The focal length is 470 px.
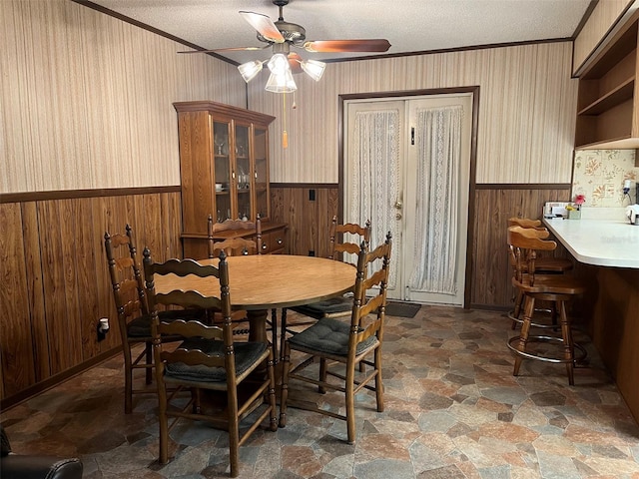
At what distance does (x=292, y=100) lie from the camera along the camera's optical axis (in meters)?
5.04

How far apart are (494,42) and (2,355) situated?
4.49m

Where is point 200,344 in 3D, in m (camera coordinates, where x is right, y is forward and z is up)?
(-0.63, 2.46, -0.55)

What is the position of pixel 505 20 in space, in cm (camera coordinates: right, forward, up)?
(146, 368, 172)

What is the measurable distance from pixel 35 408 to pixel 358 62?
403cm

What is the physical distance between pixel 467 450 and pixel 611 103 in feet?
9.61

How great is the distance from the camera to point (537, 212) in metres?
4.39

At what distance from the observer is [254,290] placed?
2459 millimetres

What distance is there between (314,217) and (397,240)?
96 cm

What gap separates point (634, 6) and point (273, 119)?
131 inches

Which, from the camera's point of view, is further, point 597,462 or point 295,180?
point 295,180

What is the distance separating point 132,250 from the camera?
9.63 feet

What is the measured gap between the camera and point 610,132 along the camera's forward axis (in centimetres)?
385

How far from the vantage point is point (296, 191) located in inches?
206

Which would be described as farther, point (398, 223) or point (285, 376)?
point (398, 223)

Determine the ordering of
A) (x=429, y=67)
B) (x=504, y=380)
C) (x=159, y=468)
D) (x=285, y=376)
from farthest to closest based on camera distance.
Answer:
(x=429, y=67)
(x=504, y=380)
(x=285, y=376)
(x=159, y=468)

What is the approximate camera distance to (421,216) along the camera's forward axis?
482cm

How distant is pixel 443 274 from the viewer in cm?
480

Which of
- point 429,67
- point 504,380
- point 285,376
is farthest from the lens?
point 429,67

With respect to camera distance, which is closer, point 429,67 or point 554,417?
point 554,417

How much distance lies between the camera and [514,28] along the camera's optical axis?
388cm

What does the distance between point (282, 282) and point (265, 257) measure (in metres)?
0.79

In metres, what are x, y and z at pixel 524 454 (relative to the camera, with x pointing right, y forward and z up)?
(1.00, 2.29, -1.05)
